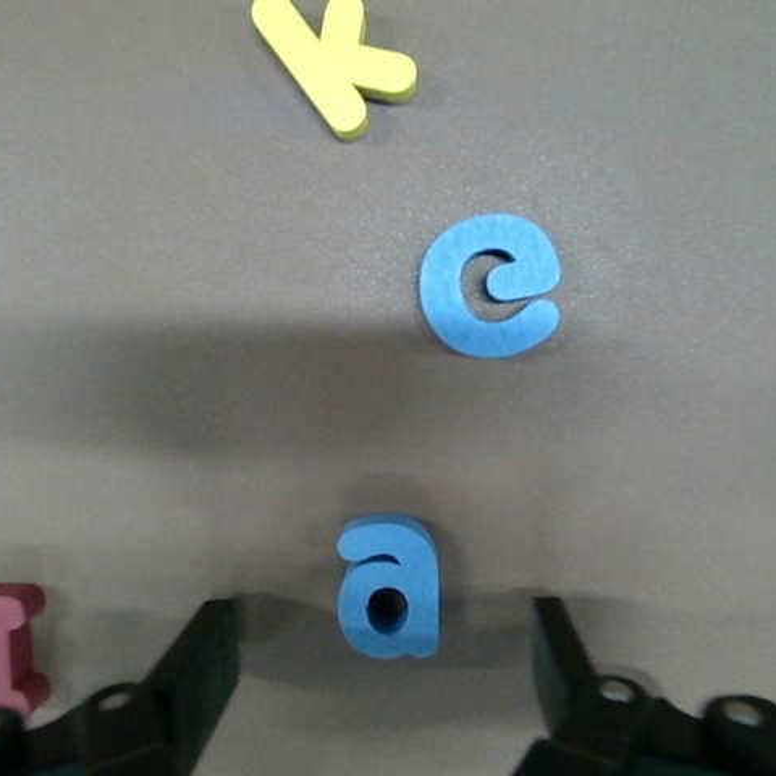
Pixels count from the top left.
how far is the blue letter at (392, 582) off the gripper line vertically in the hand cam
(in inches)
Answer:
Up by 0.7 inches
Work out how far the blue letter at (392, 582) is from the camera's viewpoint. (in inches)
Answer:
5.6 inches
